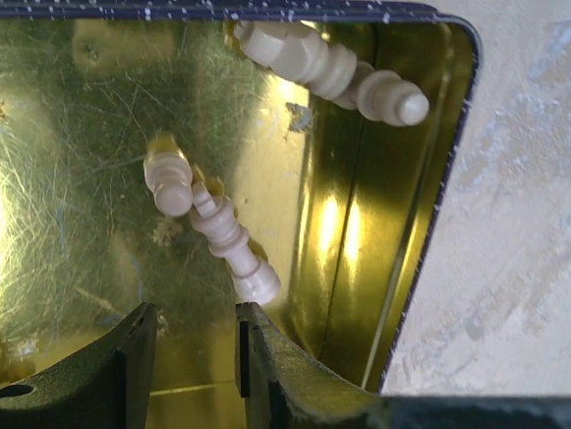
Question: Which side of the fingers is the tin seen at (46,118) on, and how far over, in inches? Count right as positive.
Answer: -1.9

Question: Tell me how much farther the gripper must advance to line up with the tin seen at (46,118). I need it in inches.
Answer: 1.5

